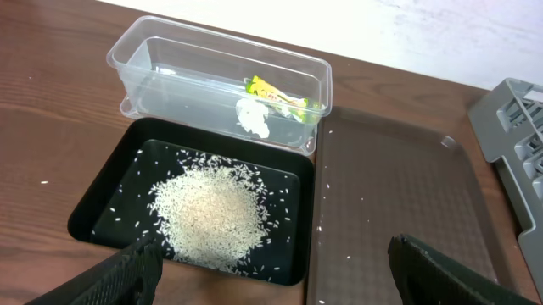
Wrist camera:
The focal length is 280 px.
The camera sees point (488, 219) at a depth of 46 centimeters.
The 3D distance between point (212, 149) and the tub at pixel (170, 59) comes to 19 centimeters.
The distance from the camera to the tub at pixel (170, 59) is 48 centimeters.
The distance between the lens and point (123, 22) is 59 centimeters.
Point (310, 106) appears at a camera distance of 48 centimeters.
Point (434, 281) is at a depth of 7 centimeters.
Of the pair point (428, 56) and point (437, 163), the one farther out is point (428, 56).
